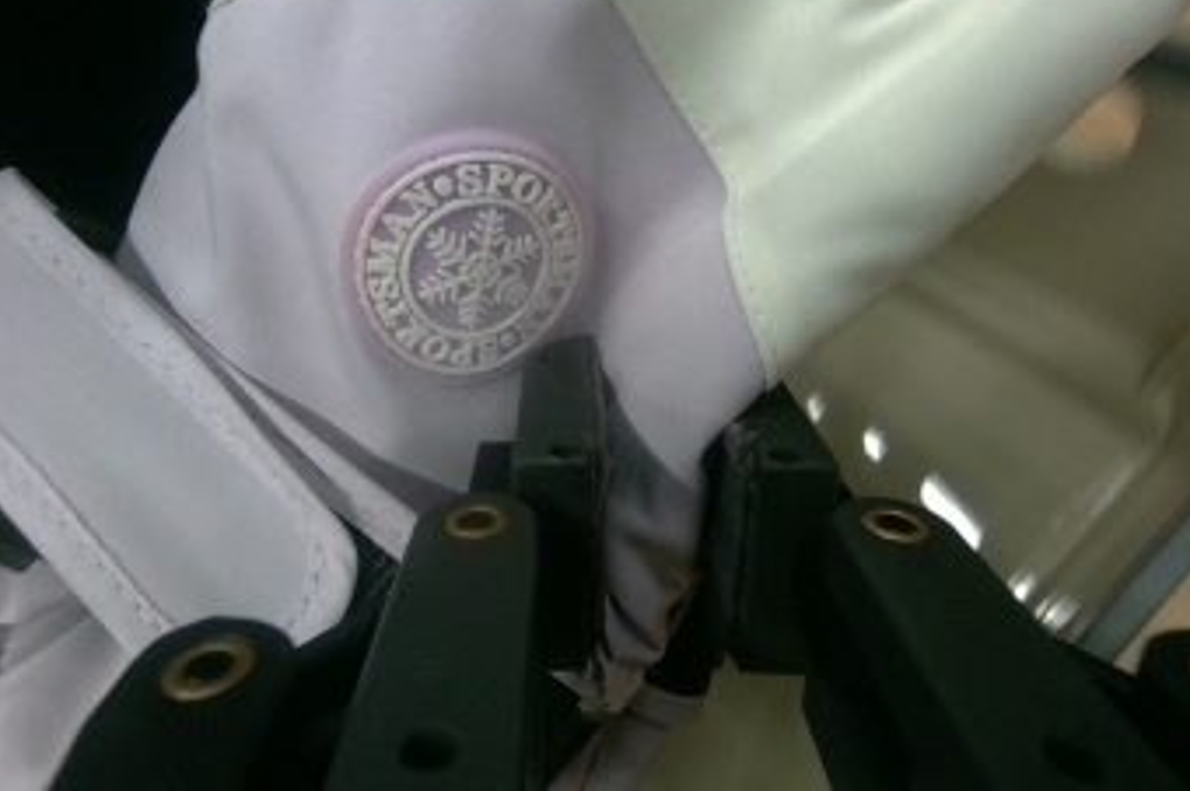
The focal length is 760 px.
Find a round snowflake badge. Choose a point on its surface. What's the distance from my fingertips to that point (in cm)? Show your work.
Where the fingertips would meet: pixel (625, 414), depth ≈ 11.2 cm
Round snowflake badge: pixel (477, 271), depth ≈ 8.6 cm
Forward = object depth − fingertip depth = 8.6 − 11.2 = -2.6 cm
Right of the fingertips ≈ -1.9 cm
Down from the fingertips ≈ -1.8 cm
Straight-line distance = √(forward² + right² + down²) = √((-2.6)² + (-1.9)² + (-1.8)²) = 3.7 cm
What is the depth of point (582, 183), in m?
0.085
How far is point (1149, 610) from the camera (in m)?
0.108
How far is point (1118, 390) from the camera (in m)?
0.207
